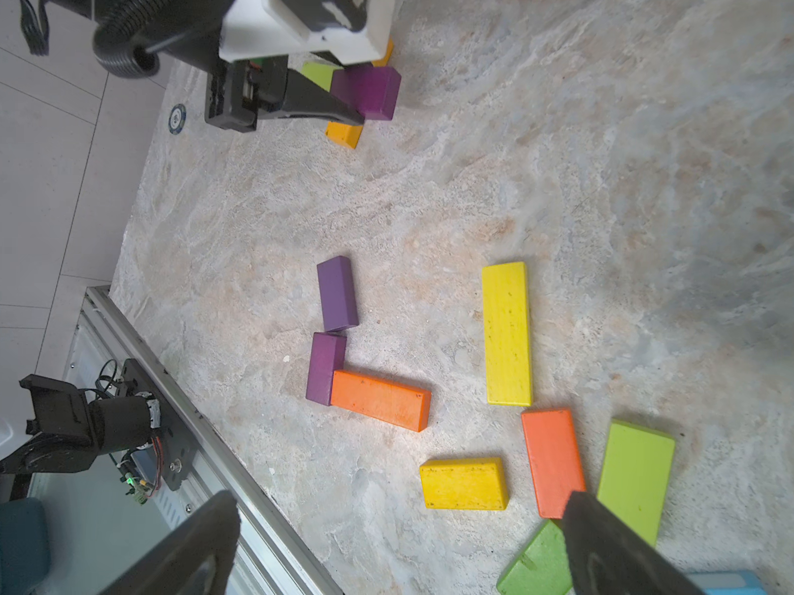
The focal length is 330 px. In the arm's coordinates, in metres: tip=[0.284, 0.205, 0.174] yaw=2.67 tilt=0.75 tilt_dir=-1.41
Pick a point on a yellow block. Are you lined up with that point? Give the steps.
Yellow block: pixel (502, 277)
Spot straight below the gripper: (514, 418)
Offset right in the picture ≈ -0.002 m
Offset up in the picture ≈ 0.091 m
Picture right, in the arm's axes = (cos(yaw), sin(yaw)) = (cos(2.67), sin(2.67)) = (-0.891, 0.454)
Picture up, in the arm's axes = (-sin(yaw), cos(yaw)) = (-0.454, -0.891)
Move = offset right × picture right + offset up × picture up = -0.002 × (-0.891, 0.454) + 0.091 × (-0.454, -0.891) = (-0.040, -0.082) m
Target = tip + move = (0.284, 0.205) + (-0.040, -0.082) = (0.244, 0.123) m
Length of the move = √((-0.040)² + (-0.082)²) = 0.091 m
Lined up (within 0.02 m)? 0.091 ≥ 0.02, so no
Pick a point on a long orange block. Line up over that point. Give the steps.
Long orange block: pixel (396, 403)
Spot straight below the gripper: (514, 418)
Offset right in the picture ≈ -0.089 m
Offset up in the picture ≈ 0.005 m
Picture right, in the arm's axes = (cos(yaw), sin(yaw)) = (cos(2.67), sin(2.67)) = (-0.891, 0.454)
Picture up, in the arm's axes = (-sin(yaw), cos(yaw)) = (-0.454, -0.891)
Move = offset right × picture right + offset up × picture up = -0.089 × (-0.891, 0.454) + 0.005 × (-0.454, -0.891) = (0.077, -0.045) m
Target = tip + move = (0.284, 0.205) + (0.077, -0.045) = (0.361, 0.160) m
Length of the move = √(0.077² + (-0.045)²) = 0.089 m
Already lined up (within 0.02 m)? 0.089 ≥ 0.02, so no
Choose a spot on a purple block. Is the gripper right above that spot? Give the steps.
Purple block: pixel (327, 360)
Spot straight below the gripper: (514, 418)
Offset right in the picture ≈ -0.162 m
Offset up in the picture ≈ 0.036 m
Picture right, in the arm's axes = (cos(yaw), sin(yaw)) = (cos(2.67), sin(2.67)) = (-0.891, 0.454)
Picture up, in the arm's axes = (-sin(yaw), cos(yaw)) = (-0.454, -0.891)
Move = offset right × picture right + offset up × picture up = -0.162 × (-0.891, 0.454) + 0.036 × (-0.454, -0.891) = (0.128, -0.106) m
Target = tip + move = (0.284, 0.205) + (0.128, -0.106) = (0.412, 0.099) m
Length of the move = √(0.128² + (-0.106)²) = 0.166 m
Lined up (within 0.02 m)? 0.166 ≥ 0.02, so no
